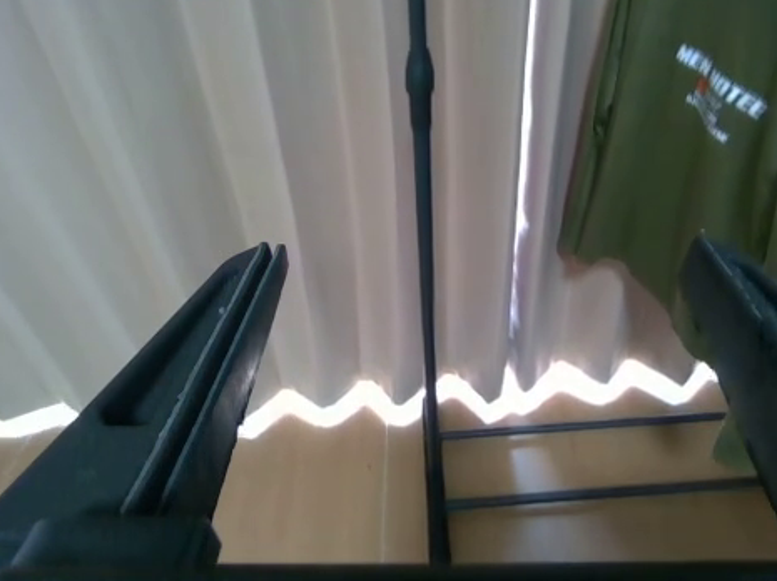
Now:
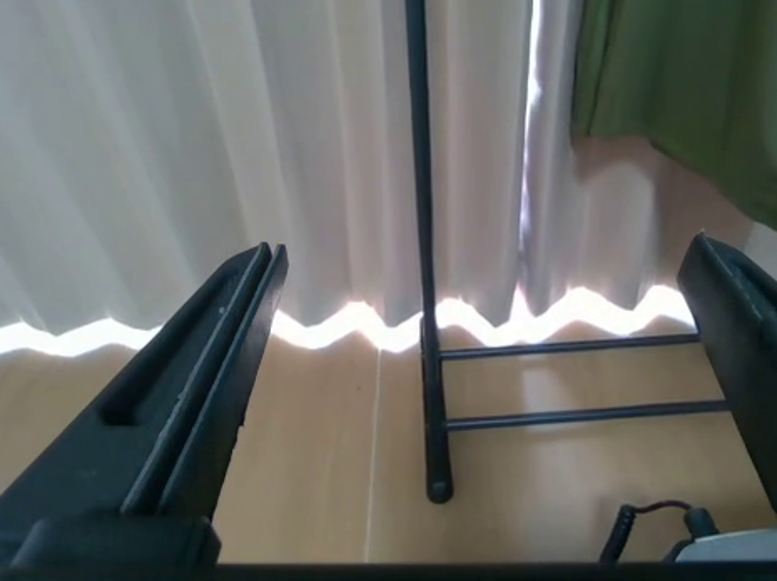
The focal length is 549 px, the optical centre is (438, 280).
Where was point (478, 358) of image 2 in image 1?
[476, 438]
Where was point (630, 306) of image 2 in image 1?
[605, 380]
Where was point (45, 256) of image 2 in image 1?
[88, 353]
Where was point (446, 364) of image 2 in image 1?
[447, 443]
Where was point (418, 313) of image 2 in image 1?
[421, 388]
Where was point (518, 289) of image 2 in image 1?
[508, 366]
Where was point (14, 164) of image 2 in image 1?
[65, 284]
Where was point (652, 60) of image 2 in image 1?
[618, 210]
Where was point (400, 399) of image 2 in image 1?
[407, 475]
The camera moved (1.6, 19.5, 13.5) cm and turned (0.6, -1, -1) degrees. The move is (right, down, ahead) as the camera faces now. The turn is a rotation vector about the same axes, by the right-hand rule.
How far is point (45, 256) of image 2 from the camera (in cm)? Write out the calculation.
In image 1: (88, 353)
Lens distortion: small
With the camera's turn undone = (88, 353) rotated by (-0.6, 1, 1) degrees = (100, 352)
Parallax in y = 352 - 256 = 96 px
Pixels from centre = 352 - 280 = 72 px
Depth = (focal length * move down - pixels from centre * move ahead) / parallax = (549 * 19.5 - 72 * 13.5) / 96 = (10705.5 - 972) / 96 = 9733.5 / 96 = 101.4 cm
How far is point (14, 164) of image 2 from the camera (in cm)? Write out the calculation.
In image 1: (65, 284)
Lens distortion: small
With the camera's turn undone = (65, 284) rotated by (-0.6, 1, 1) degrees = (79, 283)
Parallax in y = 283 - 164 = 119 px
Pixels from centre = 283 - 280 = 3 px
Depth = (focal length * move down - pixels from centre * move ahead) / parallax = (549 * 19.5 - 3 * 13.5) / 119 = (10705.5 - 40.5) / 119 = 10665 / 119 = 89.6 cm
